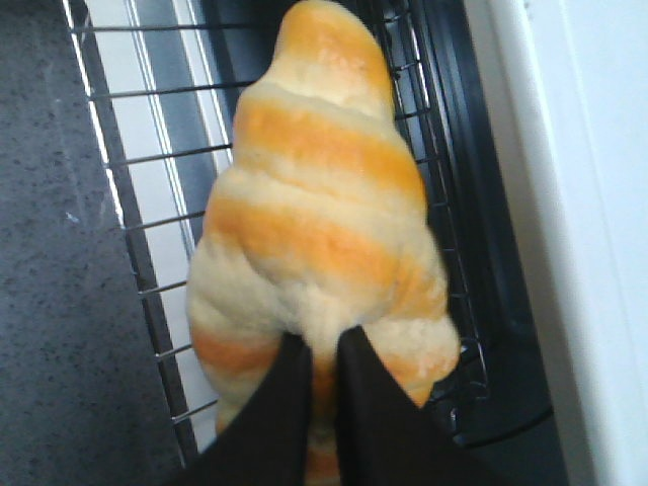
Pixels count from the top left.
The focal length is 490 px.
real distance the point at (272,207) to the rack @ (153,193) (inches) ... 4.9
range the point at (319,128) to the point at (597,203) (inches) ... 2.6
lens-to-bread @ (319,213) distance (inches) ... 4.4
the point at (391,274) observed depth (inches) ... 4.6
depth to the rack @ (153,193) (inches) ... 8.6
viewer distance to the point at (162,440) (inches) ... 9.6
